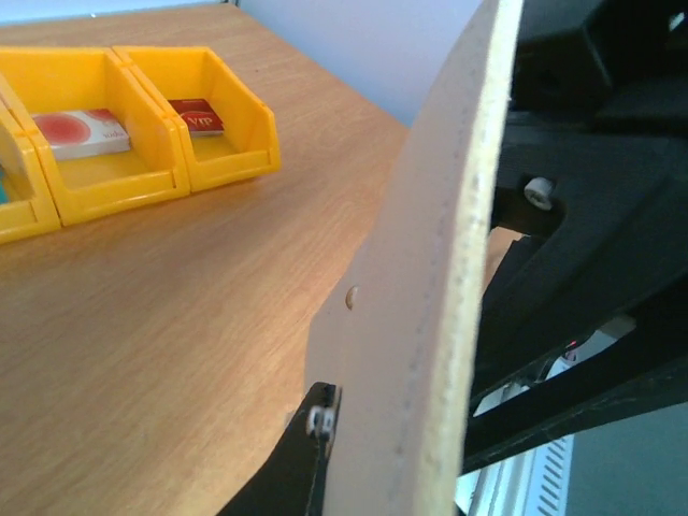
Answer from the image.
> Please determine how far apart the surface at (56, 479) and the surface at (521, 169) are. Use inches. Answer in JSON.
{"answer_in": 12.8}
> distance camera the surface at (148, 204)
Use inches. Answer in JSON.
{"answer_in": 17.0}
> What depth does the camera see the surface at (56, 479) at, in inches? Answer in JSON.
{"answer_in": 10.5}
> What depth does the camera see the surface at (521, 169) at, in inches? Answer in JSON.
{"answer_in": 3.7}
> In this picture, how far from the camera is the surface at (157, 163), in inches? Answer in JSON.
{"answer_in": 17.3}
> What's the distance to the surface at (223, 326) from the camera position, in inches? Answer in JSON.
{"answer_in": 14.9}
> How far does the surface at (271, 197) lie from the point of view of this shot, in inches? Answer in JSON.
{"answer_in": 20.1}
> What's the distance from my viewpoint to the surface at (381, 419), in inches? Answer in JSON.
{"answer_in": 2.4}
